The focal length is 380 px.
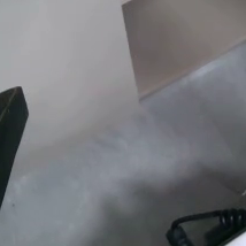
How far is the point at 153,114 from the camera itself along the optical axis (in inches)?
29.40

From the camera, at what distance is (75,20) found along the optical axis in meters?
0.33

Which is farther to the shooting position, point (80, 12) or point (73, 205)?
point (73, 205)

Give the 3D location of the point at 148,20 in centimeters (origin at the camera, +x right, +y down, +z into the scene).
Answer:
(4.8, -19.0, 68.9)

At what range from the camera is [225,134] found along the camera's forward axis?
0.73 metres

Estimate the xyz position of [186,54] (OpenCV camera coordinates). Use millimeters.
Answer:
(116, -124, 674)

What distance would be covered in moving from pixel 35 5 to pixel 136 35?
41.9 cm

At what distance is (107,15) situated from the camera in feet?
1.15

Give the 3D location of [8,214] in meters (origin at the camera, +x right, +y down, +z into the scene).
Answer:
(-0.213, 0.170, 0.714)

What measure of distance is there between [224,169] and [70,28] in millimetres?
476

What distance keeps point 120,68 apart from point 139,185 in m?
0.31

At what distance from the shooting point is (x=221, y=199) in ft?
2.28

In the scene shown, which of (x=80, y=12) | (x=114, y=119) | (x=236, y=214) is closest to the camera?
(x=80, y=12)

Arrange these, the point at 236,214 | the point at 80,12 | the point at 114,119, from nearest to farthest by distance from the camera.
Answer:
the point at 80,12 → the point at 236,214 → the point at 114,119

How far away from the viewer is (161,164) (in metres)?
0.72

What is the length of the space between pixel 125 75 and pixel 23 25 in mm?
216

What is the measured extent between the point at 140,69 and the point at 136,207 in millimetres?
255

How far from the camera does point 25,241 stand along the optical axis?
0.70 m

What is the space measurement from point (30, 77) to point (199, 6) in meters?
0.43

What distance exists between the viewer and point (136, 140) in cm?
73.5

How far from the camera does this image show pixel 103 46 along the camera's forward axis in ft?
1.31

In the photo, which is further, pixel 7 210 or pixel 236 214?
pixel 7 210
